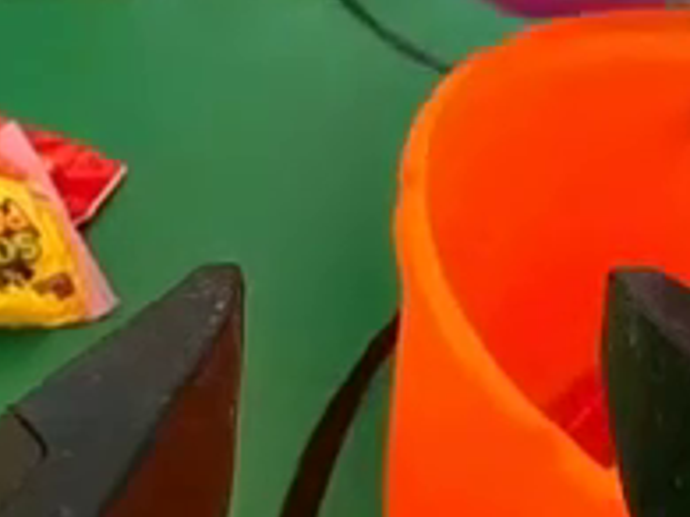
The estimated depth of point (x=567, y=277) from the camera is 13.3 inches.
Of point (x=175, y=129) and point (x=189, y=433), the one in front from the camera's view is point (x=189, y=433).
Looking at point (x=263, y=292) and point (x=674, y=451), what sits nearer the lens is point (x=674, y=451).
From the lens, point (x=253, y=352) is about 15.0 inches away.
Measured from the camera, point (x=238, y=501) is 13.5 inches away.
The distance of point (x=567, y=277) from point (x=263, y=292) is about 4.4 inches.
